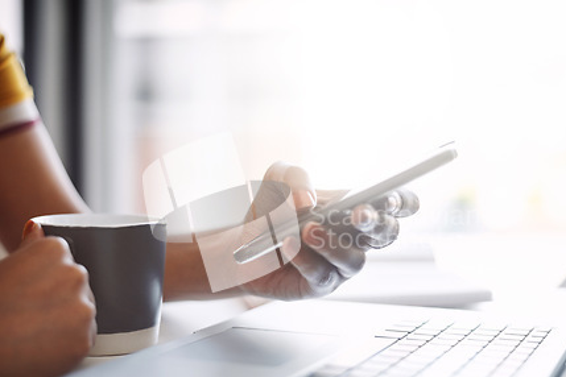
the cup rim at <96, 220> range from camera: 26.6 inches.
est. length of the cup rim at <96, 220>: 3.6 inches.
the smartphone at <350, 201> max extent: 6.2 inches.
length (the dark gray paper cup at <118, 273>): 3.5 inches.
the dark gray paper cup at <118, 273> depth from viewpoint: 24.3 inches.
